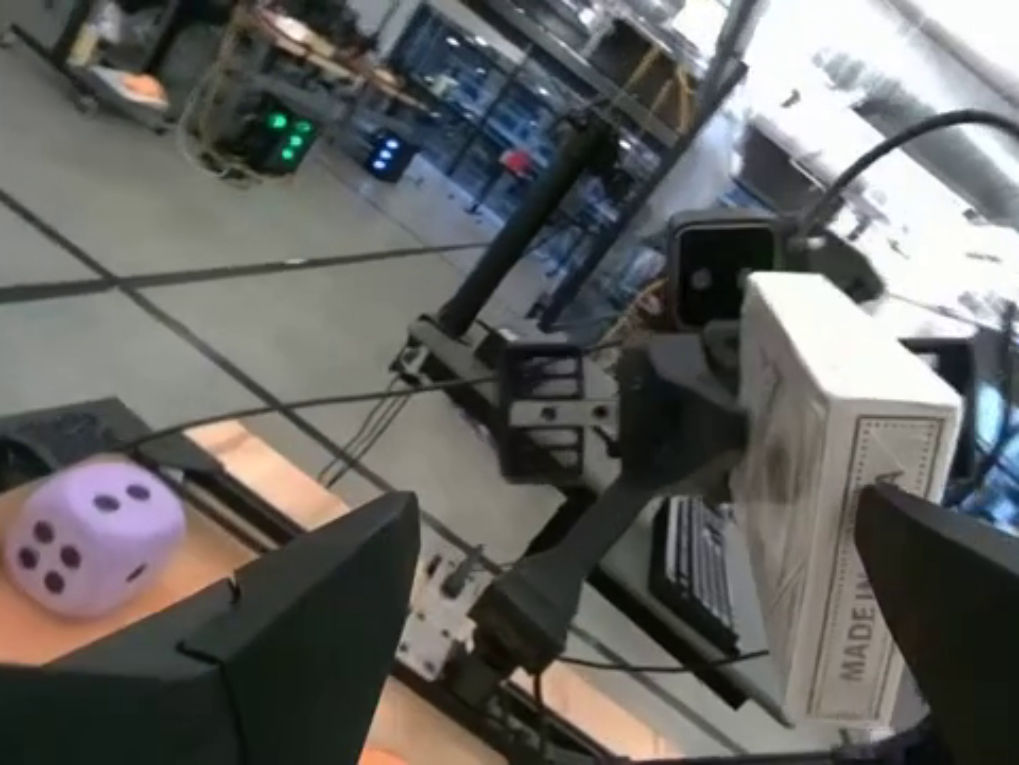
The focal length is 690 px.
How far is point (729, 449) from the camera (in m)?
0.193
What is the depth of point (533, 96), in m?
4.820
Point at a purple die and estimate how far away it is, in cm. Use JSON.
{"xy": [96, 532], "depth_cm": 46.0}
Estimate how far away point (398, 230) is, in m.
5.044
